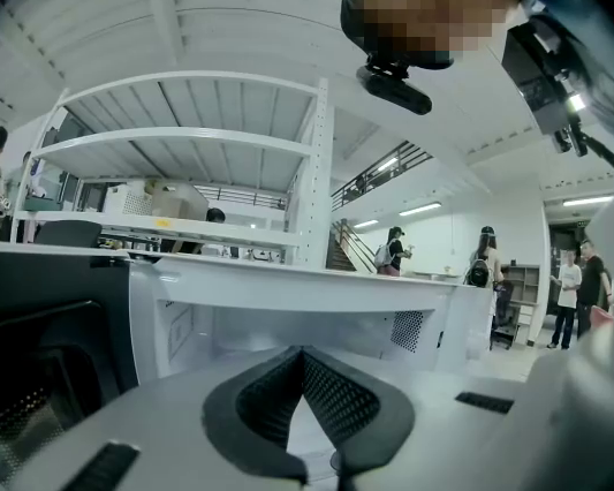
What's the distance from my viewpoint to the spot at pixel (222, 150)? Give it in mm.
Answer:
778 mm
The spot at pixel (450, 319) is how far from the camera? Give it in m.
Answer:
0.182 m
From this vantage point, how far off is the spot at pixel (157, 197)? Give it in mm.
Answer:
760 mm
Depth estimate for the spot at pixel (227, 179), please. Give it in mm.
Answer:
1098 mm
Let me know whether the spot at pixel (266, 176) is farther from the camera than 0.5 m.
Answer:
yes
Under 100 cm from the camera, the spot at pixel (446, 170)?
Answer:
no
